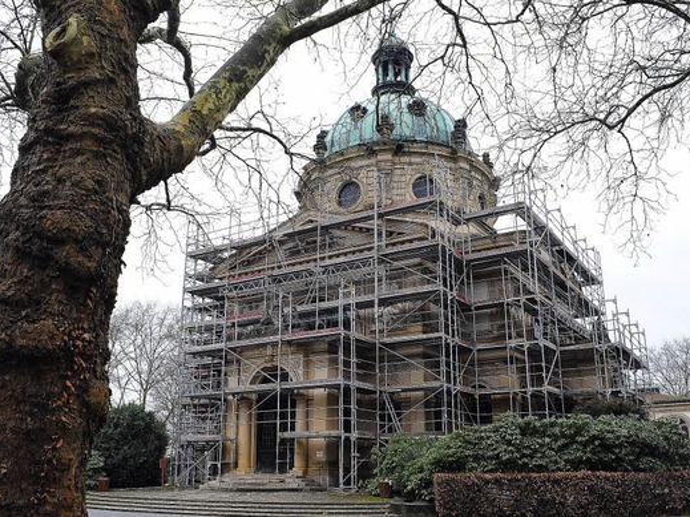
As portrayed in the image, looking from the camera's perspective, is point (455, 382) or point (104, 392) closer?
point (104, 392)

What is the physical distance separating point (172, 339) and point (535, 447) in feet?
112

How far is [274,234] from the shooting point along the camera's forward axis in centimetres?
1751

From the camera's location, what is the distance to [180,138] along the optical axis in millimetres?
3475

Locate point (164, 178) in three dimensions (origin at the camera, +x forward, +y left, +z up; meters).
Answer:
(3.40, 0.90, 0.40)

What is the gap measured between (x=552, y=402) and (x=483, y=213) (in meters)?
8.19

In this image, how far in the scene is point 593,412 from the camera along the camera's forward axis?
21679mm

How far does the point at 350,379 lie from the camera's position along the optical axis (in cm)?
2644

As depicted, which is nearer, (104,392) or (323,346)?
(104,392)

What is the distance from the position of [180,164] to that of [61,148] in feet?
2.43

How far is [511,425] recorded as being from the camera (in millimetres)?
16230

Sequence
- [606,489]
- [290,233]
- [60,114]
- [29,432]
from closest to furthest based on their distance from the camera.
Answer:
[29,432], [60,114], [606,489], [290,233]

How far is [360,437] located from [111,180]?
2343cm

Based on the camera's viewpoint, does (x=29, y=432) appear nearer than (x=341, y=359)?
Yes

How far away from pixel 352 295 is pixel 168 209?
61.7 feet

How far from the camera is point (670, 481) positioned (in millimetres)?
15066

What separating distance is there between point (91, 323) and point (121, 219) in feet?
1.54

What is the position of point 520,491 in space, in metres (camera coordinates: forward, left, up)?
(14.15, -3.65, -4.84)

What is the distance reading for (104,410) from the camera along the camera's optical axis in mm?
2634

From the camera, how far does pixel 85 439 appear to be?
255cm

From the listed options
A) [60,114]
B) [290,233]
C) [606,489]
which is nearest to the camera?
[60,114]

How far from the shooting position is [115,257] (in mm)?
2868

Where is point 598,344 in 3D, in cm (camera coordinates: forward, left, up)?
(2778, -1038, -353)
